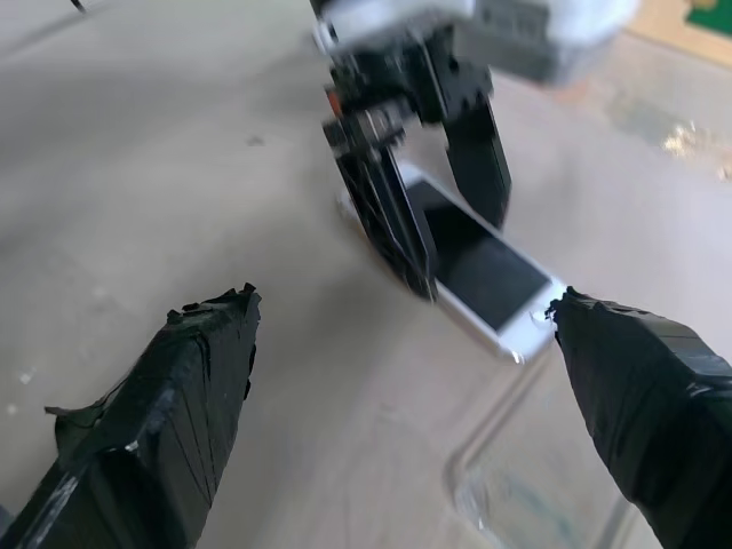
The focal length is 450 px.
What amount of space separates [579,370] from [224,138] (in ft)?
0.691

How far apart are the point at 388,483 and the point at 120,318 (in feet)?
0.403

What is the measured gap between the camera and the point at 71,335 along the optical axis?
17.5 centimetres

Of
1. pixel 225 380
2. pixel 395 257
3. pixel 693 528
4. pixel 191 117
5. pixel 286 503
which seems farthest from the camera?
pixel 191 117

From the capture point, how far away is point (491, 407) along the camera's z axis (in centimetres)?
17.9

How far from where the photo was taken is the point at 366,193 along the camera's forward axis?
0.178m

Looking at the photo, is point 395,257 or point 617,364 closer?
point 617,364

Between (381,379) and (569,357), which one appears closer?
(569,357)

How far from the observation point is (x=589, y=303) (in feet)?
0.293

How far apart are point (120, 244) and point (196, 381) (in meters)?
0.158

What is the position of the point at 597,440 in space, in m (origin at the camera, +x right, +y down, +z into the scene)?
(0.044, 0.031, 0.082)

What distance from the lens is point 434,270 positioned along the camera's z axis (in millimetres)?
190

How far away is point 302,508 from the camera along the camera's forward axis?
0.498 feet

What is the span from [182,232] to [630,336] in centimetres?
18.5

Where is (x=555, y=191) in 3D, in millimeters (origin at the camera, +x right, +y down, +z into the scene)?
(105, -44, 241)

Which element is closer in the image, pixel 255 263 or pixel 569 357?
pixel 569 357

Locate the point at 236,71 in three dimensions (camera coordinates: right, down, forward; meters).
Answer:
(-0.074, -0.121, 0.268)

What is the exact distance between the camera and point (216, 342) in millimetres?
77

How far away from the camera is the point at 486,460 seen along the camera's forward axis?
0.551 ft

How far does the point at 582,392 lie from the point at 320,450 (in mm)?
103

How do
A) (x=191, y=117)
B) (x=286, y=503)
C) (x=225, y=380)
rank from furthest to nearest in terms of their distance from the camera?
(x=191, y=117) > (x=286, y=503) > (x=225, y=380)

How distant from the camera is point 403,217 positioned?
0.179 metres

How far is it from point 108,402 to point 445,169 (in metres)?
0.214
